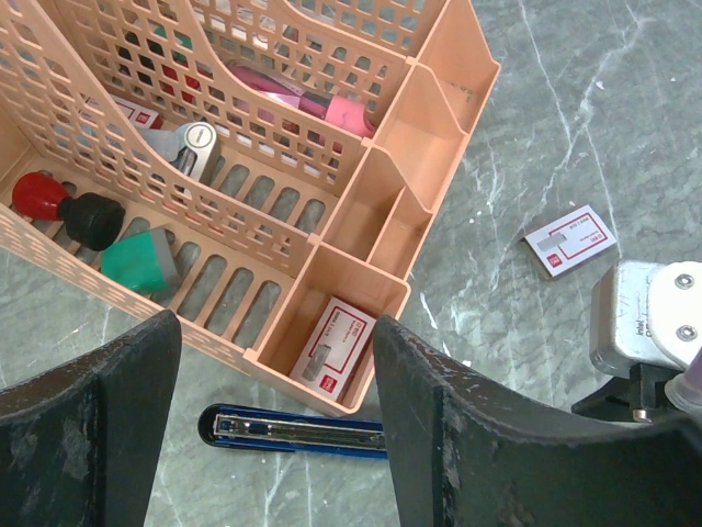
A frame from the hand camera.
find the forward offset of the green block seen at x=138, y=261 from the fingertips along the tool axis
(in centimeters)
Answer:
13.9 cm
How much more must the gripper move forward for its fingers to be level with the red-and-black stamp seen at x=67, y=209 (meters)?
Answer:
0.169 m
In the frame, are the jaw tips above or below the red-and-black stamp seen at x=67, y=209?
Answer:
Below
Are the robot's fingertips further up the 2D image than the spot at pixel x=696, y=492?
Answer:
Yes
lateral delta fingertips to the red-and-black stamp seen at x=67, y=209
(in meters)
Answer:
Left by 0.163 m
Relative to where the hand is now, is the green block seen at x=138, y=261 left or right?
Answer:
Left
